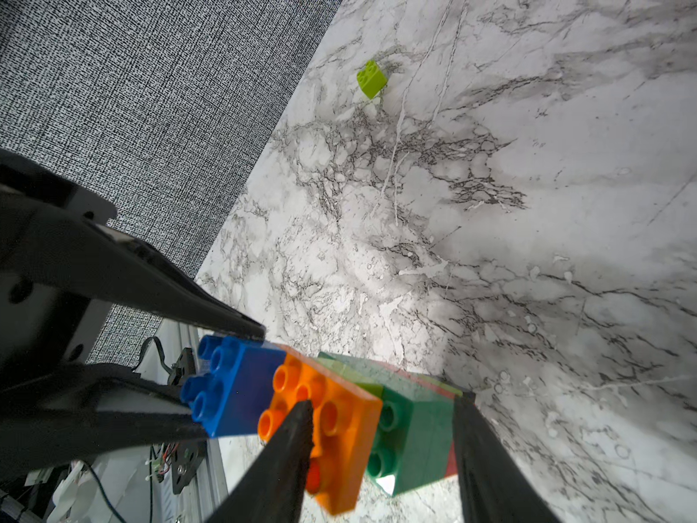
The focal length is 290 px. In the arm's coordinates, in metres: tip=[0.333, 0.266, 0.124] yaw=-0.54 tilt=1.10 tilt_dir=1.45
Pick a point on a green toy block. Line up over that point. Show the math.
Green toy block: at (372, 80)
Where the gripper would land: (383, 420)
Error right in the image ≈ -0.092 m
Error up in the image ≈ 0.360 m
Image right, in the arm's axes = (cos(yaw), sin(yaw)) = (cos(-0.54), sin(-0.54)) = (0.858, -0.514)
Image up, in the arm's axes = (-sin(yaw), cos(yaw)) = (0.514, 0.858)
Move = error right * image right + error up * image up = -0.092 * (0.858, -0.514) + 0.360 * (0.514, 0.858) = (0.106, 0.356) m
Goal = tip + move = (0.333, 0.266) + (0.106, 0.356) = (0.439, 0.622) m
Distance to move = sqrt(0.106^2 + 0.356^2) = 0.371 m
Lined up before the move (within 0.02 m)? 0.371 >= 0.02, so no
